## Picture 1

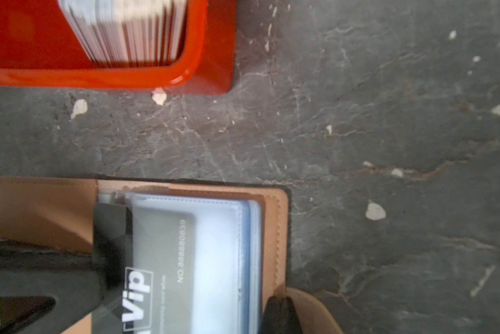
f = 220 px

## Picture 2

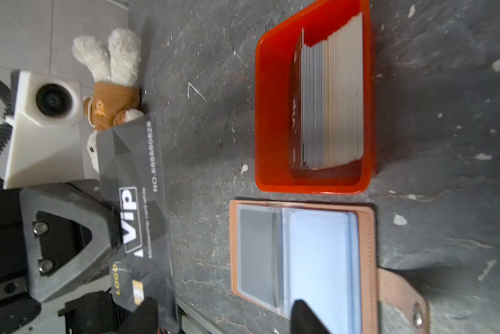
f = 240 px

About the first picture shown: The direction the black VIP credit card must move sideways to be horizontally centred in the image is right.
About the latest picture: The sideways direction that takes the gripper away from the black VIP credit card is right.
